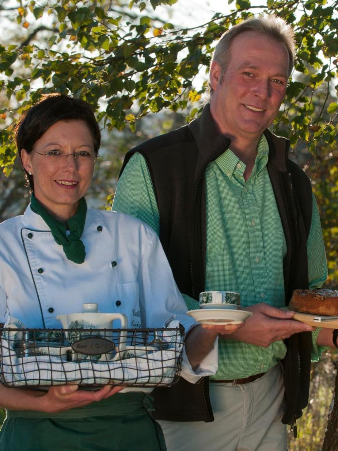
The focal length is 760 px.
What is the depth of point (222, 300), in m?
2.367
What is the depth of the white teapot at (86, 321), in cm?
223.4
